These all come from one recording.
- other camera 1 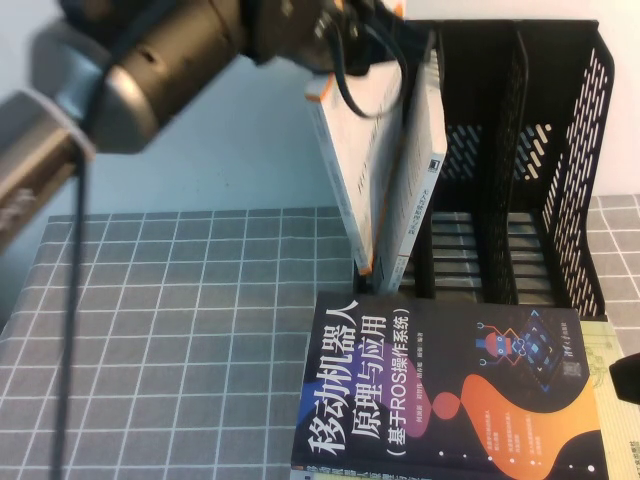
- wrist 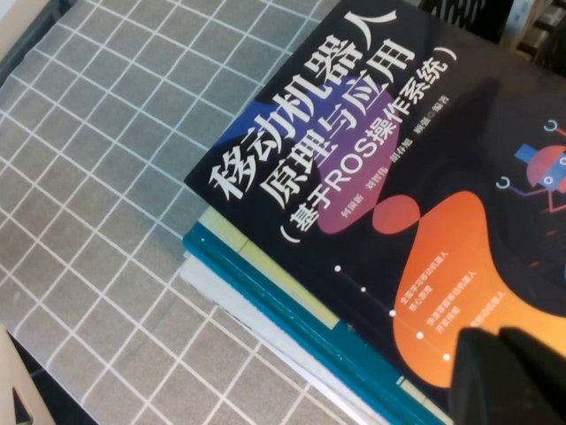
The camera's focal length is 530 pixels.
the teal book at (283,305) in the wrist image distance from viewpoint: 312 millimetres.
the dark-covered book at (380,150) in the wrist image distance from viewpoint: 308 millimetres.
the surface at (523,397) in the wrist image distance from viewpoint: 86 millimetres.
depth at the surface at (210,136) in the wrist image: 463 millimetres.
